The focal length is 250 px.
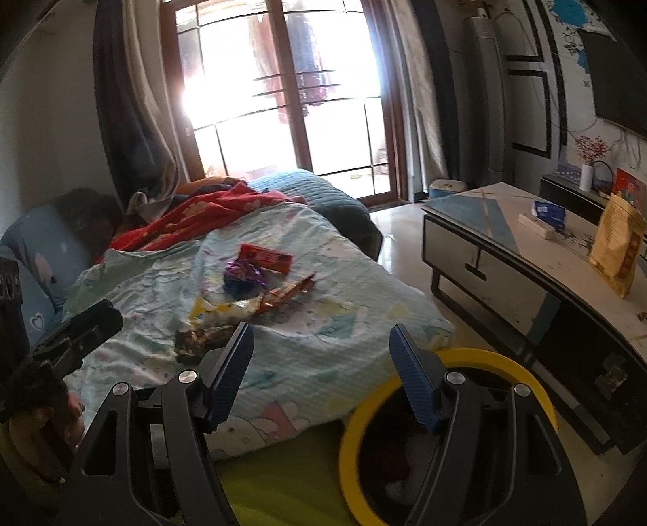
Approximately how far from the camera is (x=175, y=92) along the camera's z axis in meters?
1.191

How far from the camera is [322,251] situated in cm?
45.9

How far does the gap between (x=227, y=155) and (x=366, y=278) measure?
1.684 metres

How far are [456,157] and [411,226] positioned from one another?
842 millimetres

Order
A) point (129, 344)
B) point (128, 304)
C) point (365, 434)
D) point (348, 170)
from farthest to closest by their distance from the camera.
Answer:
point (348, 170) → point (128, 304) → point (129, 344) → point (365, 434)

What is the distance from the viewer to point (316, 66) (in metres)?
1.447

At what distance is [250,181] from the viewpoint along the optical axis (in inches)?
61.44

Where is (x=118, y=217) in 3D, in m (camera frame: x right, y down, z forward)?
(-1.465, -0.345, 1.311)

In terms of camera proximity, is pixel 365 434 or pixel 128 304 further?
pixel 128 304

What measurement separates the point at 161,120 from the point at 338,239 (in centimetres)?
150.2

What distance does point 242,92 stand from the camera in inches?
55.58

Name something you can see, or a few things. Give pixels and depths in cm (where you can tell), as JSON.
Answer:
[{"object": "pale sheet", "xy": [332, 324], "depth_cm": 30.7}, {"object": "red blanket", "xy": [202, 219], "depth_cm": 64.4}, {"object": "yellow-rimmed bin", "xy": [356, 421], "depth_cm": 24.4}, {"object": "low tabletop", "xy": [506, 227], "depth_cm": 69.4}, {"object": "tan paper bag", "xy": [619, 251]}, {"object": "blue pack", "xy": [550, 213]}]

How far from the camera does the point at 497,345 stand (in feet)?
2.497

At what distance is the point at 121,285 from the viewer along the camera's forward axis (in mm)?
481

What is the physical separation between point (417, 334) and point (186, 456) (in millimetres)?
280

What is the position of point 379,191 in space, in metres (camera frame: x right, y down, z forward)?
(0.526, -0.678, 2.156)

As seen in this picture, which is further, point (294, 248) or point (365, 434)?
point (294, 248)

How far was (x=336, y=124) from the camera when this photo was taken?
1744 mm
